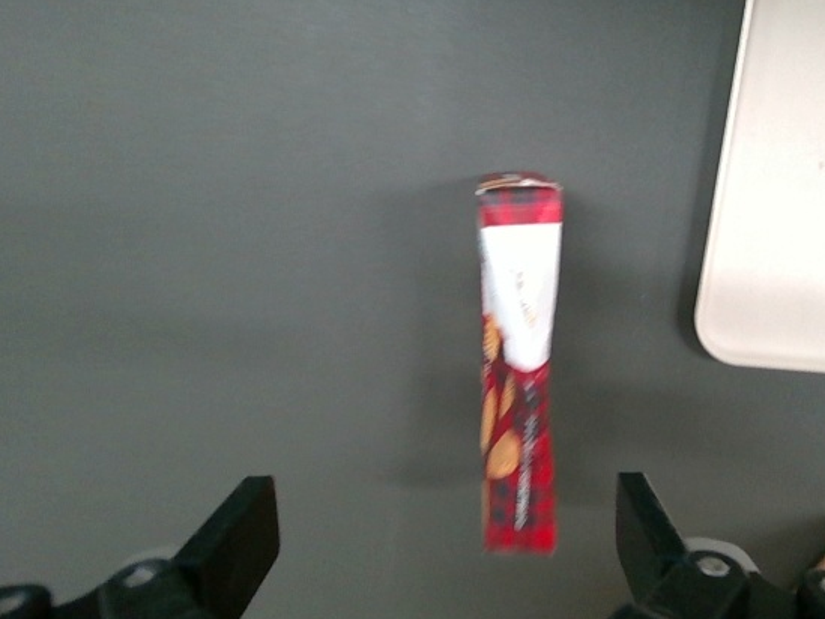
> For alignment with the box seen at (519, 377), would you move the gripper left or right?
right
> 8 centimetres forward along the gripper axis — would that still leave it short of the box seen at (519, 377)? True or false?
true
